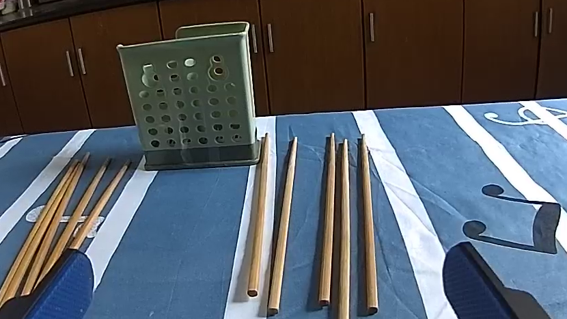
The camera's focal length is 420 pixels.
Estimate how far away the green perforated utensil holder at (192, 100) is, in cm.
45.1
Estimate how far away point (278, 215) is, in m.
0.368
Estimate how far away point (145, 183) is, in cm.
43.7
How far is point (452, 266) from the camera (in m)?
0.103
